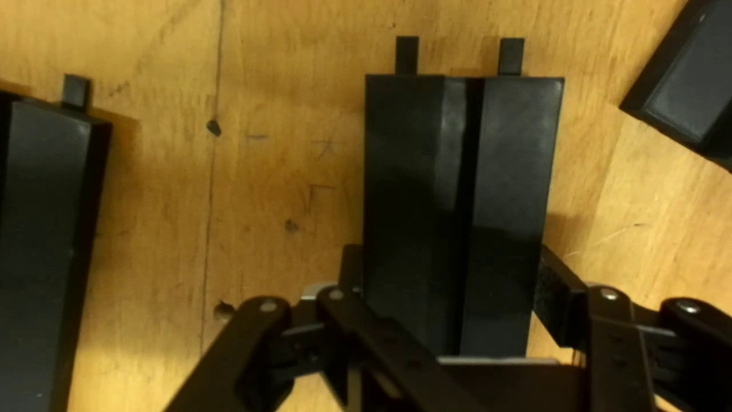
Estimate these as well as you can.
point (329, 27) distance to camera ... 5.9 inches.
point (440, 271) depth (from camera) ... 5.8 inches.
more distant: point (466, 79) or point (189, 332) ... Point (189, 332).
